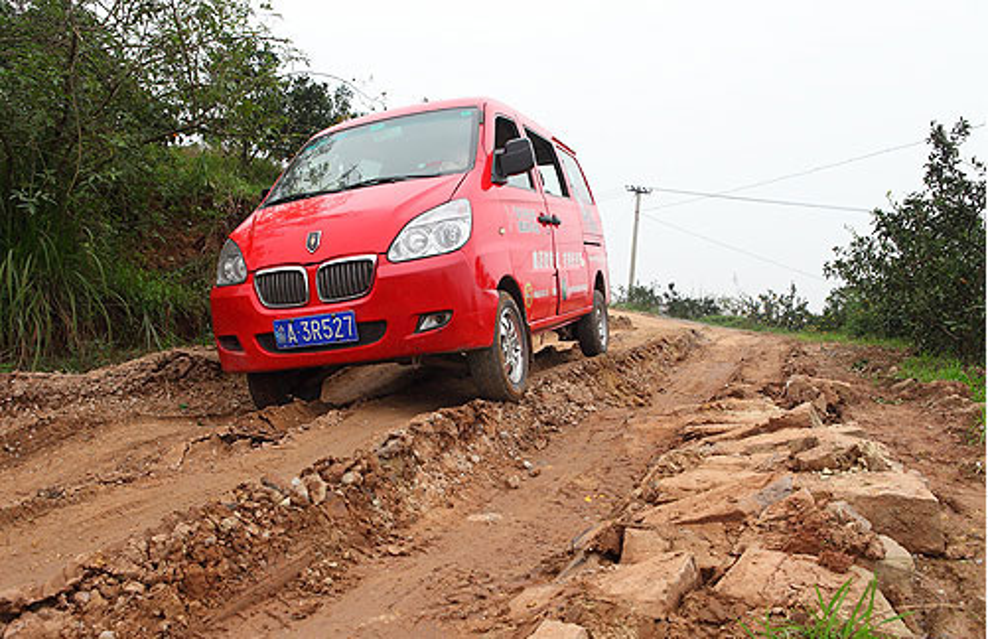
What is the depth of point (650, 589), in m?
2.057
